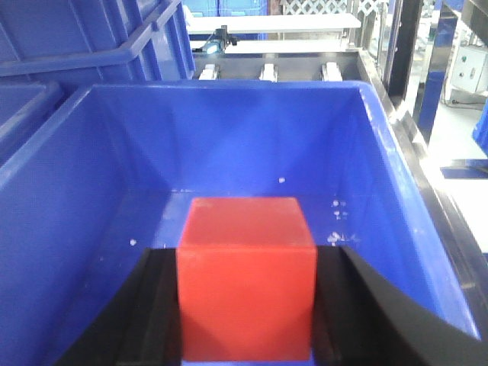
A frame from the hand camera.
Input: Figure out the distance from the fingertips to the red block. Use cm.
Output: It measures 2.3 cm.
